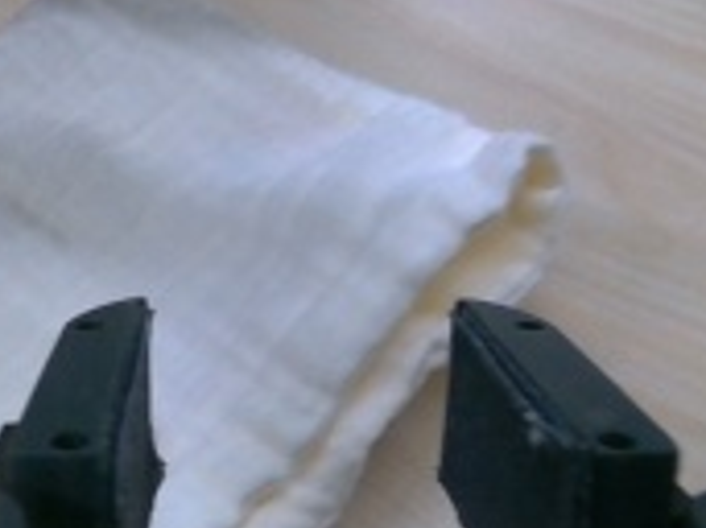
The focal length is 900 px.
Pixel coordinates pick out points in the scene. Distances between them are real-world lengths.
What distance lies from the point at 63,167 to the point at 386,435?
0.08m

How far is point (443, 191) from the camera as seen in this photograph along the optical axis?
140 millimetres

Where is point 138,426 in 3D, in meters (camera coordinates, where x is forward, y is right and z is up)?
(0.086, -0.021, -0.016)

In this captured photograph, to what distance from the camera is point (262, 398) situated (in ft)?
0.47

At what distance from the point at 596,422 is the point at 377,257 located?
67 mm

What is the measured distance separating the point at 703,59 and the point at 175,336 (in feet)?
0.47

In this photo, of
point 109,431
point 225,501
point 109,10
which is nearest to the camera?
point 109,431

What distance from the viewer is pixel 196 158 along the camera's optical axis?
171 mm

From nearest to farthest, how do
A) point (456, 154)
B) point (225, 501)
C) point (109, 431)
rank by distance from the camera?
point (109, 431) → point (225, 501) → point (456, 154)

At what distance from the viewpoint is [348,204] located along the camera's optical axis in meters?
0.15

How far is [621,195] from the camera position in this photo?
0.645ft

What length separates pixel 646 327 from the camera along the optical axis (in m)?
0.18

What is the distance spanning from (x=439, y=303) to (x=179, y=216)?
53mm

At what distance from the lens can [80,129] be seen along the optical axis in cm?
17.7

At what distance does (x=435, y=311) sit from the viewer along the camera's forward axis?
140 millimetres

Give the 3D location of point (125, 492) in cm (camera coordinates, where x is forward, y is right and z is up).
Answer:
(7.6, -2.0, -2.0)

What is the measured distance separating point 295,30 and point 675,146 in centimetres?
9.7

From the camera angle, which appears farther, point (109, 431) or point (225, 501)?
point (225, 501)

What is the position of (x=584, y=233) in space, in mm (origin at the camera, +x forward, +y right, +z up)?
(191, 46, 6)

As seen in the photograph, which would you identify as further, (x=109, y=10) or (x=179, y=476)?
(x=109, y=10)

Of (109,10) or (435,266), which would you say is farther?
(109,10)

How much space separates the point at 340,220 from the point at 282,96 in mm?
39

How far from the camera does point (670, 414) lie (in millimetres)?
164
